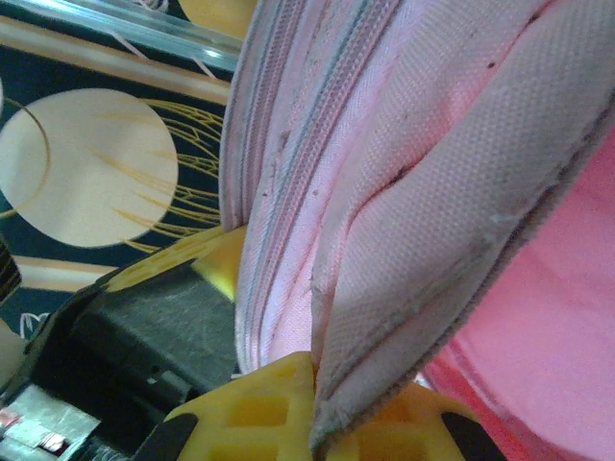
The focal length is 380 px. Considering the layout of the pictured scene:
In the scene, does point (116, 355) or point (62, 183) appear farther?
point (62, 183)

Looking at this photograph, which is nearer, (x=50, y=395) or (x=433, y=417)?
(x=433, y=417)

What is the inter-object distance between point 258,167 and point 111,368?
0.092 metres

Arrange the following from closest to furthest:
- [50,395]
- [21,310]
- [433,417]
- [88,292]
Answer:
1. [433,417]
2. [50,395]
3. [88,292]
4. [21,310]

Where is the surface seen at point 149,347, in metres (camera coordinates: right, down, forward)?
(-0.057, 0.041, 0.137)

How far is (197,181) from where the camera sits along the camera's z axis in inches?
25.18

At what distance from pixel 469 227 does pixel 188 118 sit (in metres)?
0.658

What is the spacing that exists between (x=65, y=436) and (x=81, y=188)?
0.558 m

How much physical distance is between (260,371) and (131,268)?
10.9 centimetres

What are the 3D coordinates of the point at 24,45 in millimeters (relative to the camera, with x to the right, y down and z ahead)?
(-427, -285, 568)

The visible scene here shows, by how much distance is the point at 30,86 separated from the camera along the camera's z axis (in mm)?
565

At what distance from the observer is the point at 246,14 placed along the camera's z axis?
0.603 meters

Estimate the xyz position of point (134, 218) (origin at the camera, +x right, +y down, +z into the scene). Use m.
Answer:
(-0.274, -0.025, 0.597)

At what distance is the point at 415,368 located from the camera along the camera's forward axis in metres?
0.065

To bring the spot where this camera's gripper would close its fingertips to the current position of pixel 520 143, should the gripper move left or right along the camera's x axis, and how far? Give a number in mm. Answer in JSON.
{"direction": "right", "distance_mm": 31}

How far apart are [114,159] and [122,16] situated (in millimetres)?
232

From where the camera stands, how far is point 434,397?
0.068 m

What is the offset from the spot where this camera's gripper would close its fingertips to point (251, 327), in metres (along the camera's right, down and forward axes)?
(-0.022, -0.001, 0.043)

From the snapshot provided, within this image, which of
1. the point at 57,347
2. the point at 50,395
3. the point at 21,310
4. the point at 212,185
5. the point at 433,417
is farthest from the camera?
the point at 212,185

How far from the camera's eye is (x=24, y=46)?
1.864ft

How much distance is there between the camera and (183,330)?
0.457ft

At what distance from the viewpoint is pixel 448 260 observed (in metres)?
0.062

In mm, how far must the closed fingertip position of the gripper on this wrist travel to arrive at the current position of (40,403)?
78

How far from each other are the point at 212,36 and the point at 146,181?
275 millimetres

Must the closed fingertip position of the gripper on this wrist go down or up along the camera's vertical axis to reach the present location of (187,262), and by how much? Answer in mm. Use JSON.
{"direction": "up", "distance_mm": 24}

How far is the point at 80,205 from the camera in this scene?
0.572 metres

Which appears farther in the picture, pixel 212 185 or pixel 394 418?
pixel 212 185
